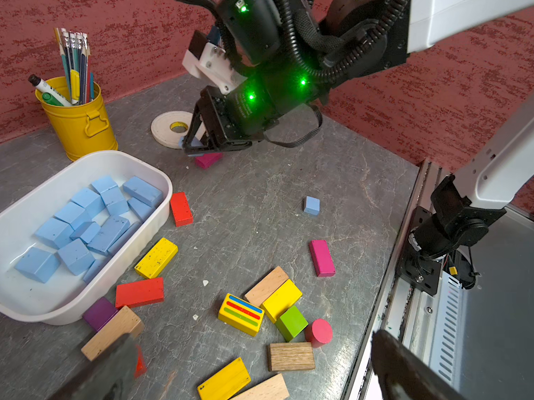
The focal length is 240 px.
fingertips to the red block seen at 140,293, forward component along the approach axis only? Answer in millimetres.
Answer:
182
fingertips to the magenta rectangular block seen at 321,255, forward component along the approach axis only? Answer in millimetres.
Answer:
272
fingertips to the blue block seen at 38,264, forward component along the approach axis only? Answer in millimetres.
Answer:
186
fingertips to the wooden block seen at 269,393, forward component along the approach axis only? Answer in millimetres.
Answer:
100
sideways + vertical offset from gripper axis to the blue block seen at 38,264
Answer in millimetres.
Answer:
283 left, 115 down
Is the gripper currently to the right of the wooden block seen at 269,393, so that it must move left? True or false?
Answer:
False.
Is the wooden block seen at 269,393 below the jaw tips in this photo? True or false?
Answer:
True.
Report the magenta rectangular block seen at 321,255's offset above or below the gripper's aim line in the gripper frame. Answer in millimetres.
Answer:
168 down
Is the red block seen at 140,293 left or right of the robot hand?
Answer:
left
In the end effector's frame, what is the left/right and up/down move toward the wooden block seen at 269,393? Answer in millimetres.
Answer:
19 right, 229 down
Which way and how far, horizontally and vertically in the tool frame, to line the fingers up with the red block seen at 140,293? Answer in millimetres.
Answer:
157 left, 160 down
